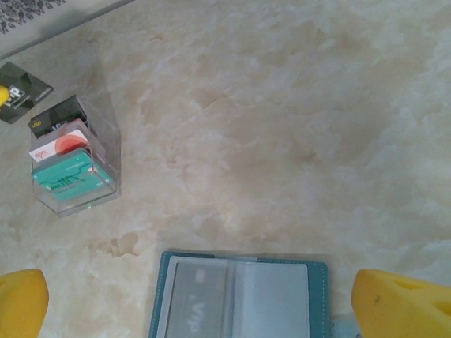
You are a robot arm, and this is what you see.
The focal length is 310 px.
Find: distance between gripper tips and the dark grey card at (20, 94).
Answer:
13.3 inches
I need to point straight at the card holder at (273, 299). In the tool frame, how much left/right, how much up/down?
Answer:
right by 2.4 inches, then down by 5.1 inches
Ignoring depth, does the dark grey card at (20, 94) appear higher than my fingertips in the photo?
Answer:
yes
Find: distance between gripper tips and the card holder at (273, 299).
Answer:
7.1 inches
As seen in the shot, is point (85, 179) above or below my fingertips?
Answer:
above
